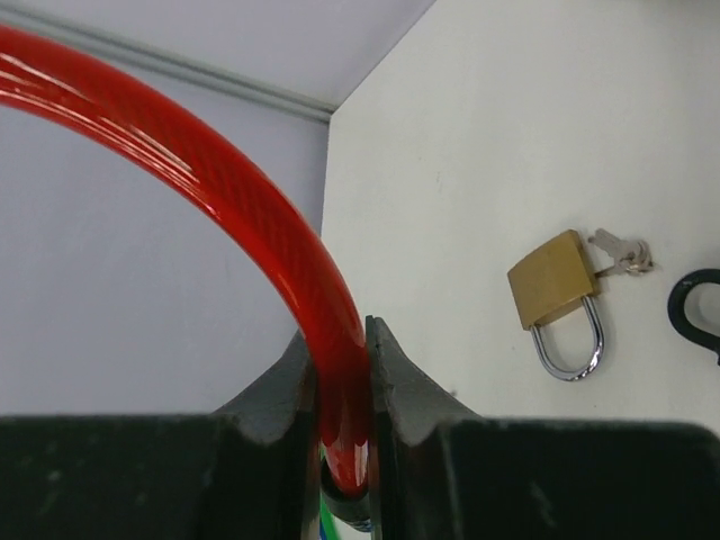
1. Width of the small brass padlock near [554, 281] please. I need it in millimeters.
55 mm.
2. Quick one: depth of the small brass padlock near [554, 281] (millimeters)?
347 mm.
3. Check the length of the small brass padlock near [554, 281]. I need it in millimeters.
96 mm.
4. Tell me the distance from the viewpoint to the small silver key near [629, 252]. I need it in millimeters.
310 mm.
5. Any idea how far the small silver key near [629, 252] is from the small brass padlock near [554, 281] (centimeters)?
5.3 cm.
